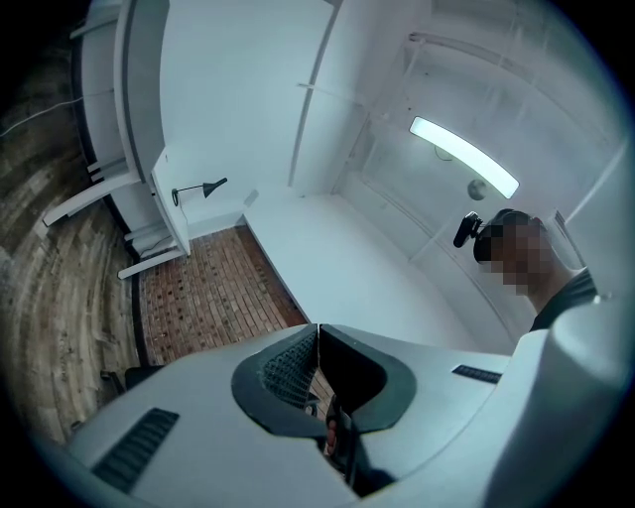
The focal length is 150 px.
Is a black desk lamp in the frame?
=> Yes
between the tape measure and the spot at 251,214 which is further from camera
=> Not found
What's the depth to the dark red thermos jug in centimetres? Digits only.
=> No dark red thermos jug visible
